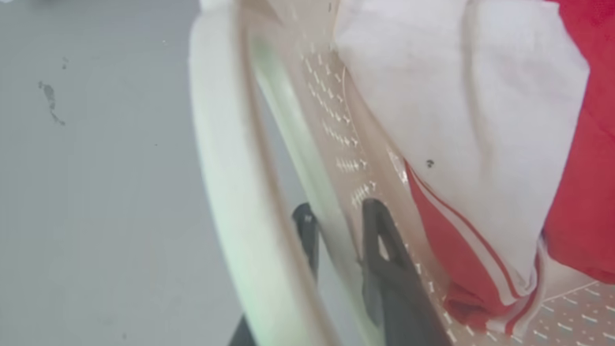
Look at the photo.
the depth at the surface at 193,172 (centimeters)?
32.0 cm

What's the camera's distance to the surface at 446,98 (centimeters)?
18.8 cm

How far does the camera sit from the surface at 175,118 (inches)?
12.9 in

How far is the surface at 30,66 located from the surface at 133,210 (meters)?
0.157 m

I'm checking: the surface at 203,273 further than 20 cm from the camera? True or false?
True

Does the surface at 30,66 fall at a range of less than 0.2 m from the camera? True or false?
False

